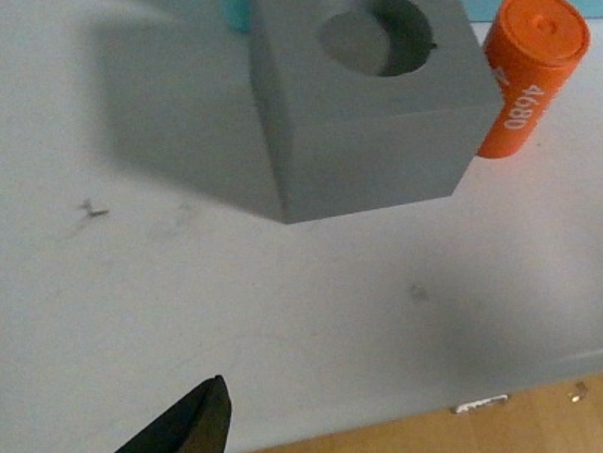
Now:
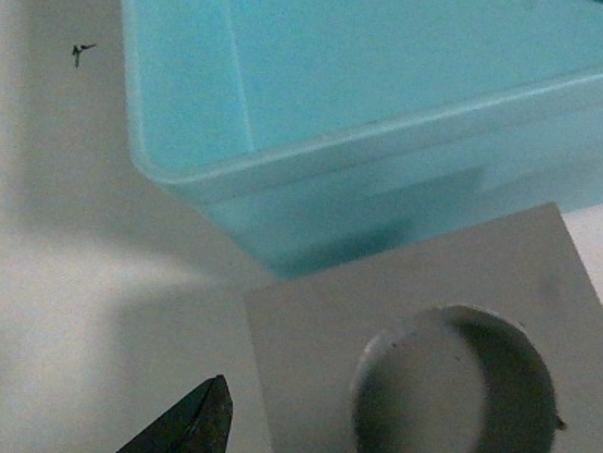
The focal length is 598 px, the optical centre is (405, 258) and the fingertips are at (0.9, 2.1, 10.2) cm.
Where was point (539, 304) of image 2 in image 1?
out of view
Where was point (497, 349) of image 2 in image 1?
[398, 22]
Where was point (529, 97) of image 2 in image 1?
out of view
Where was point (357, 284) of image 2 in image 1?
out of view
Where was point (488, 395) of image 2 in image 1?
[391, 47]
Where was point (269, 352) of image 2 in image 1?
out of view
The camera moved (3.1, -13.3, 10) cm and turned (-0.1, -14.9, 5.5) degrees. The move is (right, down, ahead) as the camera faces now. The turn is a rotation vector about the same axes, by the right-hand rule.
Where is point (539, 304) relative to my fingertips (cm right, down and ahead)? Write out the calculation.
Match in image 1: out of view, so can't triangulate
Depth by eye ≈ 15.4 cm
Right of the camera = (x - centre x) * depth / focal length = (539 - 405) * 15.4 / 598 = 3.5 cm
Down from the camera = (y - centre y) * depth / focal length = (304 - 258) * 15.4 / 598 = 1.2 cm
Offset = (right, down, depth) - fingertips = (3.5, 1.2, 15.4) - (0.9, 2.1, 10.2) = (2.6, -0.9, 5.2) cm
If I closed now, would that point be between the fingertips? no
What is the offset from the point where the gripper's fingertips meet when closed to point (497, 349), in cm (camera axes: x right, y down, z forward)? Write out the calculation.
Match in image 1: (398, 22)
Lens distortion: small
With the camera's turn undone = (398, 22) rotated by (0.1, 14.9, -5.5) degrees = (533, 9)
Shift in y = 9 - 349 = -340 px
Pixels from centre = 9 - 258 = -249 px
Depth = (focal length * move down - pixels from centre * move ahead) / shift = (598 * (-13.3) - (-249) * 10) / (-340) = (-7953.4 - (-2490)) / (-340) = -5463.4 / (-340) = 16.1 cm
Right of the camera = (x - centre x) * depth / focal length = (497 - 405) * 16.1 / 598 = 2.5 cm
Down from the camera = (y - centre y) * depth / focal length = (349 - 258) * 16.1 / 598 = 2.5 cm
Offset = (right, down, depth) - fingertips = (2.5, 2.5, 16.1) - (0.9, 2.1, 10.2) = (1.6, 0.4, 5.9) cm
If I closed now, would that point be between the fingertips? no
